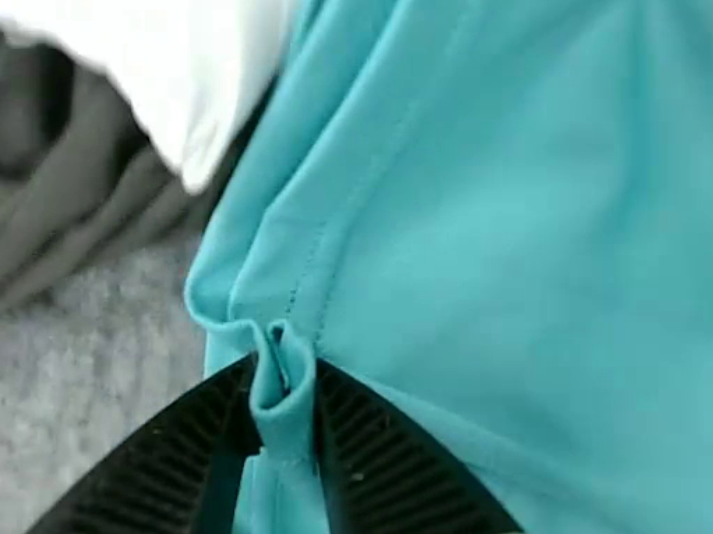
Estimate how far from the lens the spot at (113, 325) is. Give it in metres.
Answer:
0.135
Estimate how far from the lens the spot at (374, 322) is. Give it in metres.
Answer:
0.128
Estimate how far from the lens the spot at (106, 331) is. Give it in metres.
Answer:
0.135
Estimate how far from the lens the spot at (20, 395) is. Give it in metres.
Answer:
0.136
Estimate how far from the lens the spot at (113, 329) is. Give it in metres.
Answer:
0.135
